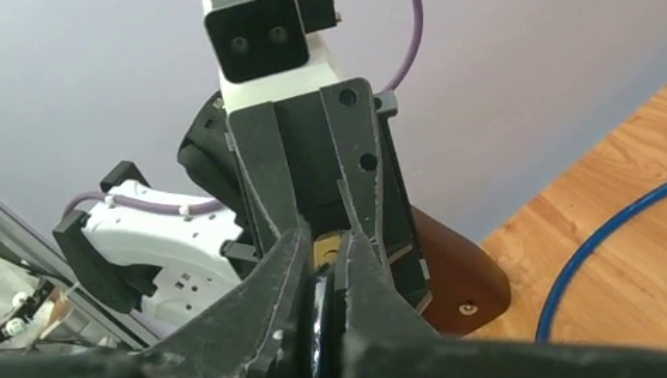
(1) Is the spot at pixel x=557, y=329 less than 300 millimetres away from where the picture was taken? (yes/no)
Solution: No
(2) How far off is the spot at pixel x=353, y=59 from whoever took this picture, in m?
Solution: 0.80 metres or so.
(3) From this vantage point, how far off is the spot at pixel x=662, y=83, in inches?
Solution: It's 34 inches away.
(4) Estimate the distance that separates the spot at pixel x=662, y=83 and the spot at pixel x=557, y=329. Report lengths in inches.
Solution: About 18 inches apart.
